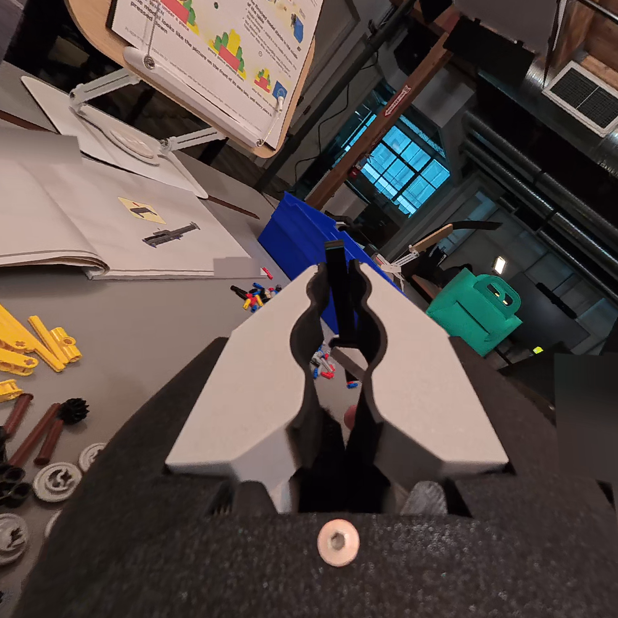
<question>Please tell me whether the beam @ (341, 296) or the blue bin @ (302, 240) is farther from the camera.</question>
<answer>The blue bin lies farther out.</answer>
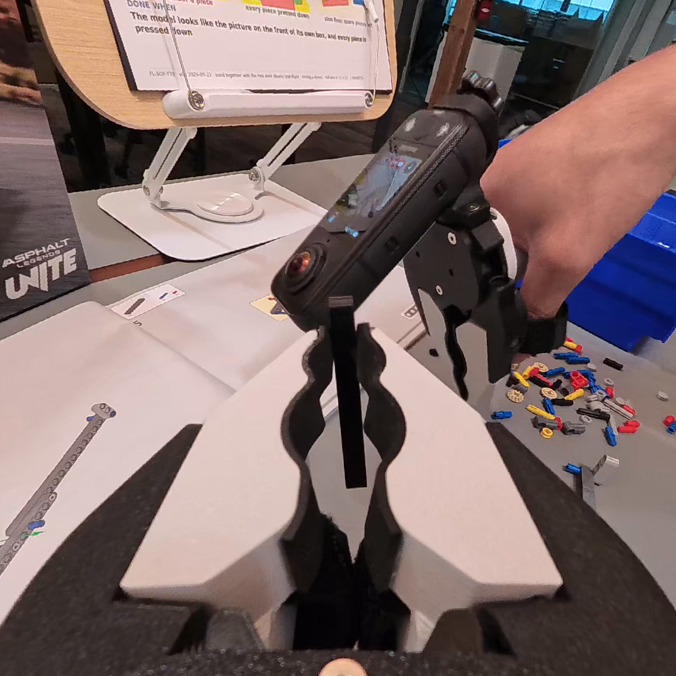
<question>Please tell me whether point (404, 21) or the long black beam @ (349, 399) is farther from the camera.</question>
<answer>Point (404, 21) lies farther out.</answer>
